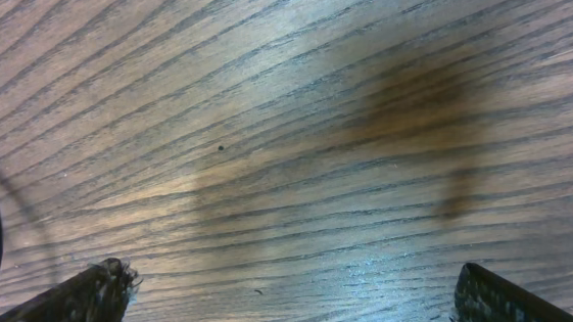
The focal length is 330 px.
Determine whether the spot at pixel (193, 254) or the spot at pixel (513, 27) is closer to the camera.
The spot at pixel (513, 27).
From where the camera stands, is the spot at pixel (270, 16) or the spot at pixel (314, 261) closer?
The spot at pixel (270, 16).
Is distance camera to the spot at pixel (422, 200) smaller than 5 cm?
No.
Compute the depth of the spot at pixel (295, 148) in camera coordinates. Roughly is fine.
12 cm.
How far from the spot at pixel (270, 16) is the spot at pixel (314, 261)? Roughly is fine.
9 cm.
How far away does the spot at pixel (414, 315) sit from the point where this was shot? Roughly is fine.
13 cm.
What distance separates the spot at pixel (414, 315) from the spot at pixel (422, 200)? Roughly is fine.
5 cm.
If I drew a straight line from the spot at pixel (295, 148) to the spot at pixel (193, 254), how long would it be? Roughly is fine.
7 cm.
